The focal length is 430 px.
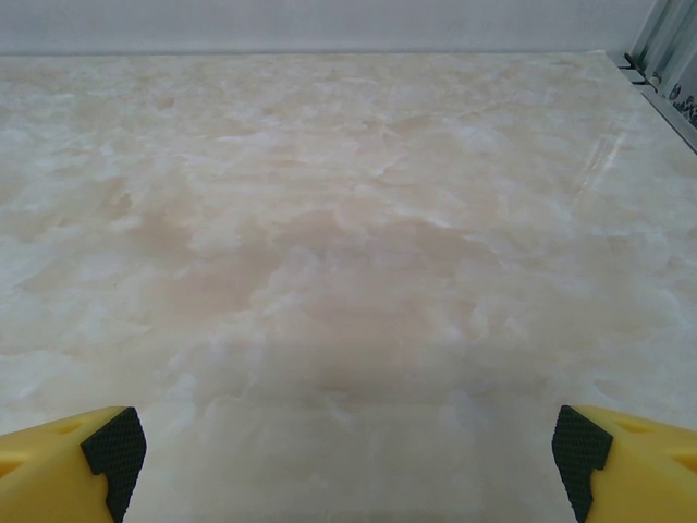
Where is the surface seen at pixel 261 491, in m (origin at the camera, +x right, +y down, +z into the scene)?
(-0.031, 0.081, 0.152)

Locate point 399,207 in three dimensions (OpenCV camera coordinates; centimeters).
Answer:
(2.9, -3.4, 24.8)

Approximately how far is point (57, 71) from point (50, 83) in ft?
0.066

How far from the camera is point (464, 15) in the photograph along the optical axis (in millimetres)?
399

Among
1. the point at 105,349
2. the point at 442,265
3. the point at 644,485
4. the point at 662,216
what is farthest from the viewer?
the point at 662,216

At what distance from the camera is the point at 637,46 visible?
0.412 meters

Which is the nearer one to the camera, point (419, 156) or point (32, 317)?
point (32, 317)

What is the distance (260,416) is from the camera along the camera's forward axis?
0.556 feet

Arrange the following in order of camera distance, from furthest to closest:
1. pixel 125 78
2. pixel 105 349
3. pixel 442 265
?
pixel 125 78, pixel 442 265, pixel 105 349

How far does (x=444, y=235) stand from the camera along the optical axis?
0.768 ft

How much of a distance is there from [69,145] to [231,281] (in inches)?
6.96

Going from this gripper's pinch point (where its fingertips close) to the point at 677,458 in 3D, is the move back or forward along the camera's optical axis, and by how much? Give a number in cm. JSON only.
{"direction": "back", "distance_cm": 2.5}

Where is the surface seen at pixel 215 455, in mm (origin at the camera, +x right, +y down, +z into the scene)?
(-50, 71, 160)

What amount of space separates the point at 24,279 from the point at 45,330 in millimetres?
38

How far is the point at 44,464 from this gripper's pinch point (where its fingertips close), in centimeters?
5.6

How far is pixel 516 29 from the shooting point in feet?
1.329

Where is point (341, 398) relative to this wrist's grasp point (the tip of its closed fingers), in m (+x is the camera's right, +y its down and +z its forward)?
(-0.004, 0.018, 0.081)

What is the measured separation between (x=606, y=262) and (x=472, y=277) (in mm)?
73

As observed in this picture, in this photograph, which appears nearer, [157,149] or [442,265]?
[442,265]

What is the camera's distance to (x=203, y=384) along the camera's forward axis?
17.8cm

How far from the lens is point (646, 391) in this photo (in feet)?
0.578

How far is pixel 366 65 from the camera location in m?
0.363

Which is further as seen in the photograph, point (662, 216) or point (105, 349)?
point (662, 216)

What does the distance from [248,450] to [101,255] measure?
135mm

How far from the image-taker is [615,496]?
7.5 cm

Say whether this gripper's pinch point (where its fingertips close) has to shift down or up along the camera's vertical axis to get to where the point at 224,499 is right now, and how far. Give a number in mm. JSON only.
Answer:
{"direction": "down", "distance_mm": 47}

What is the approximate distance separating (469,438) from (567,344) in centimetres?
6.6
